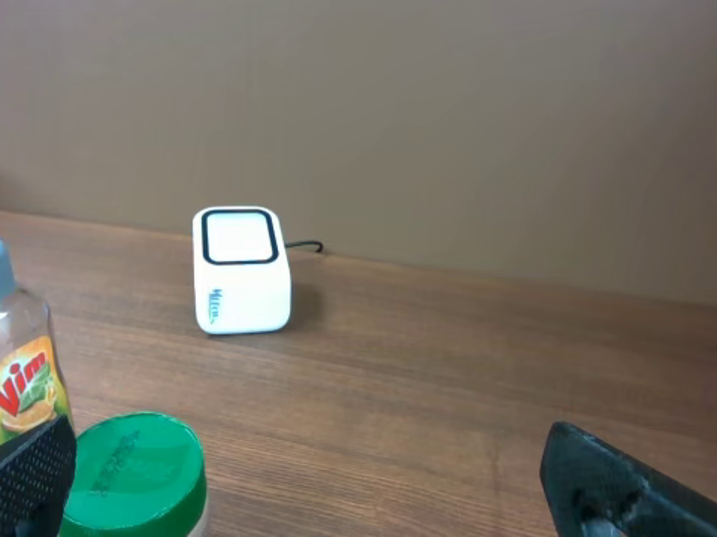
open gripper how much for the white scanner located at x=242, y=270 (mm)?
85 mm

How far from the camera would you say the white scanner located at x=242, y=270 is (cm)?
44.7 cm

